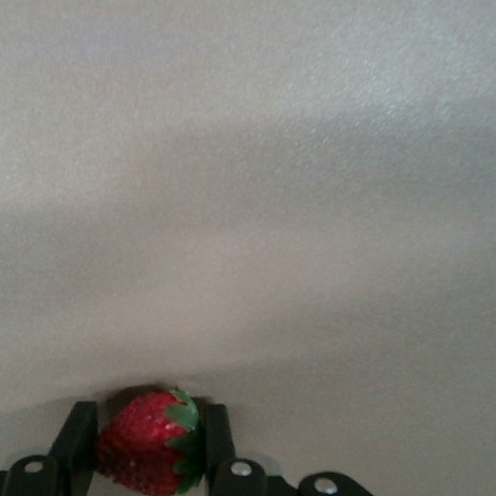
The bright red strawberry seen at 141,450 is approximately 32 millimetres in width.
